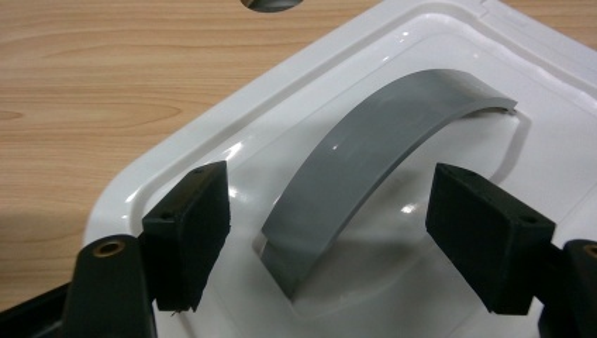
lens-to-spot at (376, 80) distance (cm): 16
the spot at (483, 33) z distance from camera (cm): 16
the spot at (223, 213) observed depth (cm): 10
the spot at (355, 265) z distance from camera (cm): 12
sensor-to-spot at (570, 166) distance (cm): 13
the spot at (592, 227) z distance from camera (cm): 12
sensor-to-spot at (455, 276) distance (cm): 12
